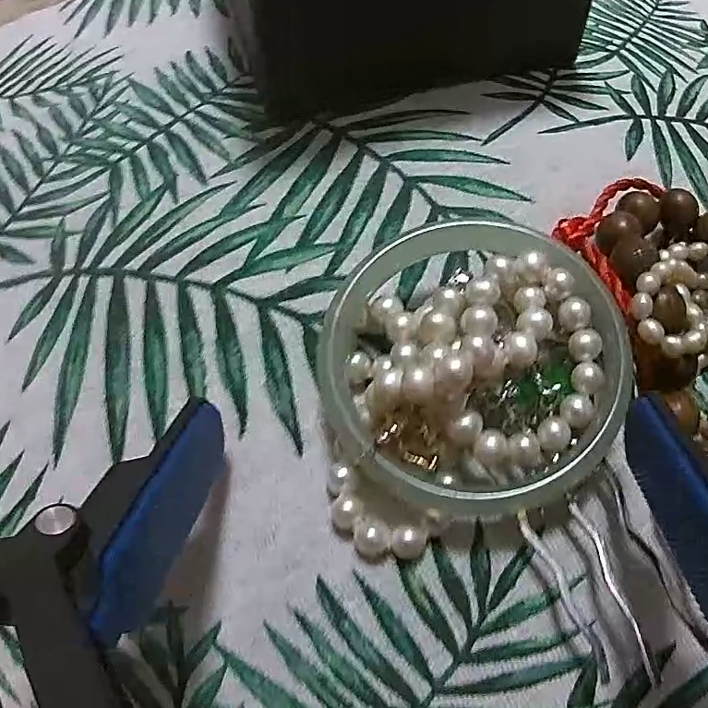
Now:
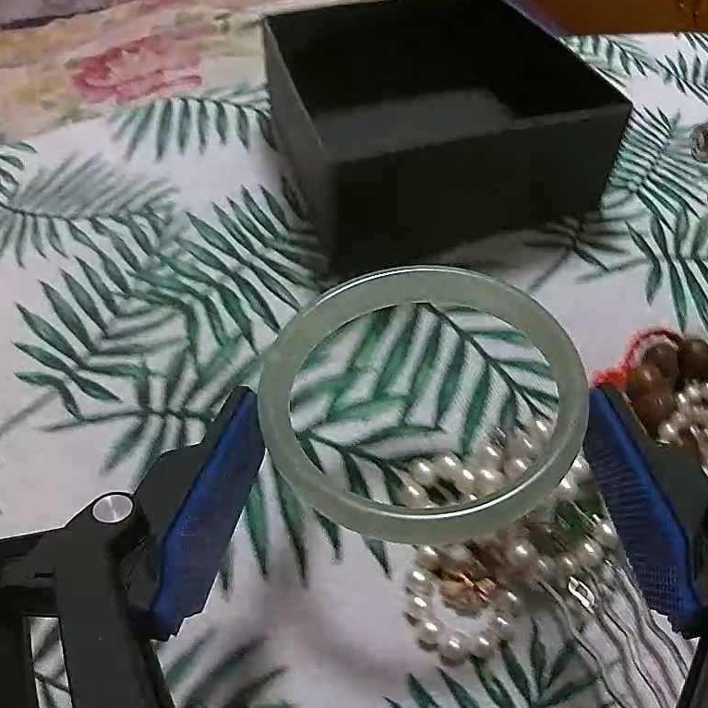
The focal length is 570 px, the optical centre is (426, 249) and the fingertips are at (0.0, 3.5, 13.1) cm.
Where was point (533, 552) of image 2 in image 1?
[478, 424]
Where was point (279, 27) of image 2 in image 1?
out of view
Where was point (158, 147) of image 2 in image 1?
[108, 23]
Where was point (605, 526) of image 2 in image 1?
[576, 401]
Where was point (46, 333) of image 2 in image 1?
out of view
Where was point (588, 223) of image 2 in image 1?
[560, 78]
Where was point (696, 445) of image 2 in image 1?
[683, 303]
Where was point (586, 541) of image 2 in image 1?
[550, 418]
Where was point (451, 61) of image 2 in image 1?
out of view
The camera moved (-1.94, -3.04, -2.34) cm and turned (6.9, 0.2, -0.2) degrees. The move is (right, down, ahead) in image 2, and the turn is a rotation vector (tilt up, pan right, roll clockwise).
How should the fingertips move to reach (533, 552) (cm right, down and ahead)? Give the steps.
Match in image 1: (478, 424)
Lens distortion: too large to triangulate
Depth by eye ≈ 13.3 cm
Right of the camera ≈ 2.8 cm
Down from the camera ≈ 8.0 cm
Offset = (right, down, depth) - fingertips = (2.8, 8.0, 13.3) - (0.0, 3.5, 13.1) = (2.8, 4.5, 0.2) cm
Between the fingers? no
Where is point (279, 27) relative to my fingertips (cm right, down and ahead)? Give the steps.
Match in image 1: out of view, so can't triangulate
Depth by eye ≈ 25.4 cm
Right of the camera ≈ -7.1 cm
Down from the camera ≈ -10.7 cm
Offset = (right, down, depth) - fingertips = (-7.1, -10.7, 25.4) - (0.0, 3.5, 13.1) = (-7.1, -14.2, 12.3) cm
Between the fingers? no
